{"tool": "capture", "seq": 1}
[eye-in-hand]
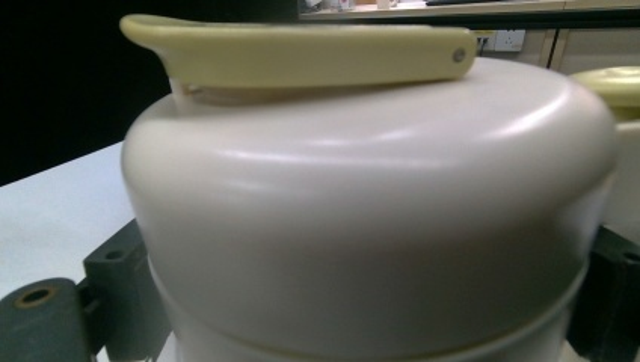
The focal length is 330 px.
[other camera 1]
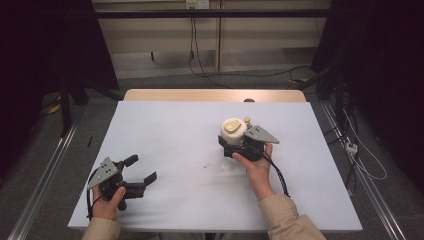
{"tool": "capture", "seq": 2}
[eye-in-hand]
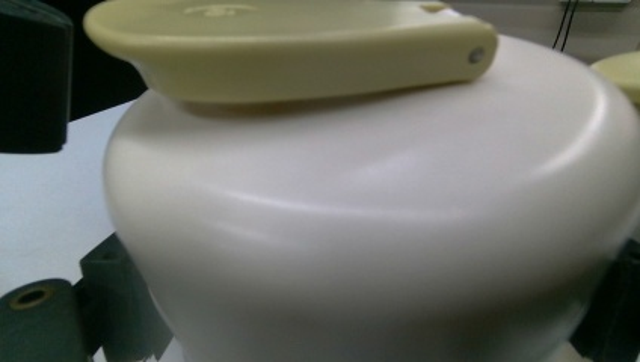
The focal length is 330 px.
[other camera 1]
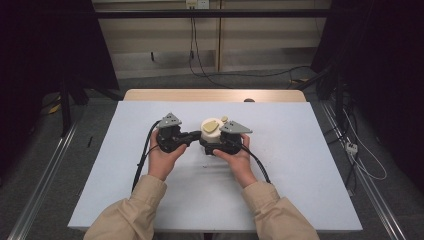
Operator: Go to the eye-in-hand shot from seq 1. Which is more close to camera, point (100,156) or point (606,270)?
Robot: Point (606,270).
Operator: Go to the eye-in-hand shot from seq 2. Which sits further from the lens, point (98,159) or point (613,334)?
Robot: Point (98,159).
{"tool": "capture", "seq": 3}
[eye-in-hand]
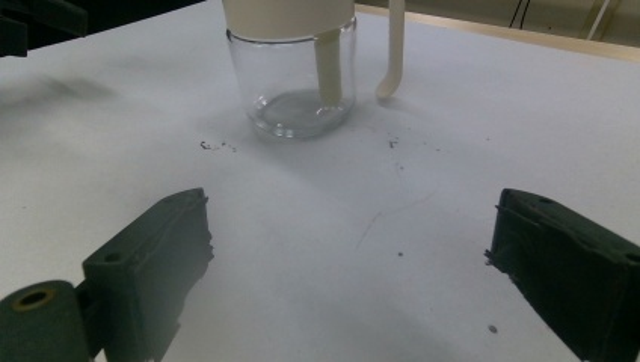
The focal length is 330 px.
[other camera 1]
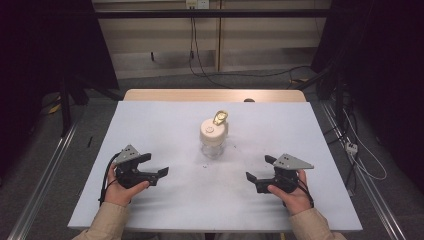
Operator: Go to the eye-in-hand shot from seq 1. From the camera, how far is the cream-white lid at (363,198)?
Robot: 44 mm.
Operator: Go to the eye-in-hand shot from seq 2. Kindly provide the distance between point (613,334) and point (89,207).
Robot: 268 mm.
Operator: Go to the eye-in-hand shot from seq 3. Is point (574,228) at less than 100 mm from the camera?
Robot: Yes.
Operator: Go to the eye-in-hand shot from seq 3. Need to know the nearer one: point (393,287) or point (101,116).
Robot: Point (393,287).
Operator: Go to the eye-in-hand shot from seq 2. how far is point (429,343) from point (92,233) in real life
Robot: 215 mm.
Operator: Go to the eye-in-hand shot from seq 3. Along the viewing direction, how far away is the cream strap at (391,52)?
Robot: 230 mm.
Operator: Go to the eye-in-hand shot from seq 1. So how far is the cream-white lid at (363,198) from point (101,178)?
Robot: 399 mm.
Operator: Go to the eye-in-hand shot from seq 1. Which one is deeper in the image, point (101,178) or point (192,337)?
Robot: Point (101,178).
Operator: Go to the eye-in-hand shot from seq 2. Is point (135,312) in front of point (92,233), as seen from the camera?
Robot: Yes.
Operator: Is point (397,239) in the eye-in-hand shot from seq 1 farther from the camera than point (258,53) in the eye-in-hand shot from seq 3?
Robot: No.
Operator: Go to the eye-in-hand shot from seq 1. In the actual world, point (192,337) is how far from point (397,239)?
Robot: 44 mm.
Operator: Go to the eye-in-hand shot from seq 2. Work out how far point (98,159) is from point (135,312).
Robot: 254 mm.
